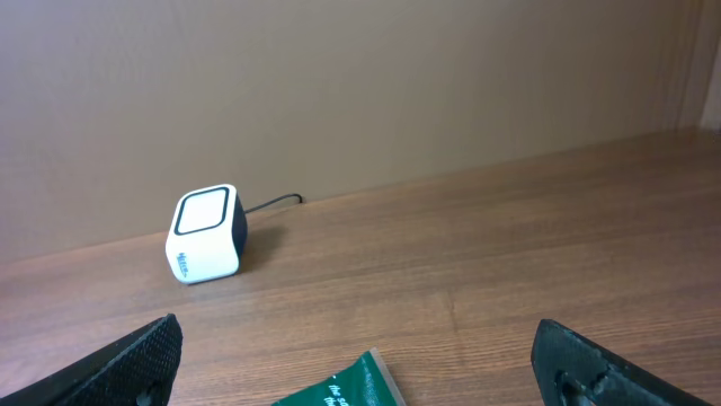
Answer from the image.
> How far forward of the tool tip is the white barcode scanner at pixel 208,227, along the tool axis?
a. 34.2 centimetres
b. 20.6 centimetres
a
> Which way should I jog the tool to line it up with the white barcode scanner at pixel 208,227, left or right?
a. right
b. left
b
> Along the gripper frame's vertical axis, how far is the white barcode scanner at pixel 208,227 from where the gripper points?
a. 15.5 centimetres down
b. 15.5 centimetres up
a
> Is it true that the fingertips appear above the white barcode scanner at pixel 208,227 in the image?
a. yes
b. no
b
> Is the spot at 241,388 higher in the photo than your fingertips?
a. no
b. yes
a
